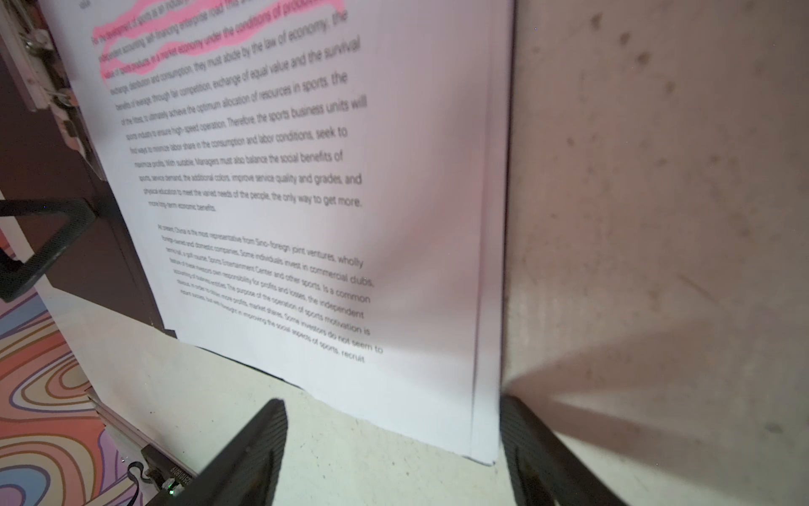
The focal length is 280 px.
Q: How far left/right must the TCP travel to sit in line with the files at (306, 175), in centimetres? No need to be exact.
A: Left 3 centimetres.
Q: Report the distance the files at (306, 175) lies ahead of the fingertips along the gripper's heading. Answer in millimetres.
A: Around 41 millimetres.
